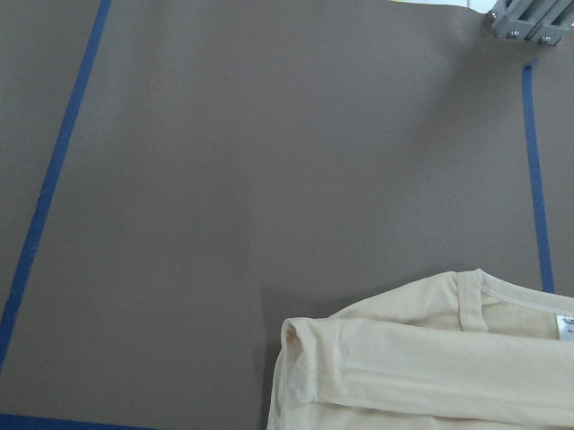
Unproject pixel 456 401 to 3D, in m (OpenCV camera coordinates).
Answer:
(0.119, 0.131, 0.295)

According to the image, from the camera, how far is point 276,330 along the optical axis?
0.301 meters

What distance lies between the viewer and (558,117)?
0.385 metres

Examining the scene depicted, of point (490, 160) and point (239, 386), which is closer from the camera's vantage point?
point (239, 386)

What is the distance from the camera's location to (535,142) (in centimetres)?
37.4

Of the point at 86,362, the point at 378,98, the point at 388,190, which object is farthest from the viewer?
the point at 378,98

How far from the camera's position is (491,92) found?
38.7 cm

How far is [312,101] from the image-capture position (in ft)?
1.202

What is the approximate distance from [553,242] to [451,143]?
0.382 feet

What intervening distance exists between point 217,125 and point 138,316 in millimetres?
164

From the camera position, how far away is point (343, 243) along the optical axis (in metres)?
0.327

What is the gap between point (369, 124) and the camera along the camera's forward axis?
1.196ft

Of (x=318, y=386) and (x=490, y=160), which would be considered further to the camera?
(x=490, y=160)

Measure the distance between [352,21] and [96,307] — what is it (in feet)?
1.106

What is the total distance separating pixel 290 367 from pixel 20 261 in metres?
0.208

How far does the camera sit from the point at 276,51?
14.95 inches

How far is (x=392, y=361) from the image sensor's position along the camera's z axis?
0.986 ft

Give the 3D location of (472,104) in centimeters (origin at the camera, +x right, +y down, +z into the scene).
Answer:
(16.9, -10.4, 38.1)

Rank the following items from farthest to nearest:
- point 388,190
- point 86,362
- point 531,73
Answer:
point 531,73
point 388,190
point 86,362

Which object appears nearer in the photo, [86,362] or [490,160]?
[86,362]

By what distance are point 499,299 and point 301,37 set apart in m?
0.284

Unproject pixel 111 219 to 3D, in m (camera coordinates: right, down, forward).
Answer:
(-0.133, 0.002, 0.316)

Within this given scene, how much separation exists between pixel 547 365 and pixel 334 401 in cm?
16.2
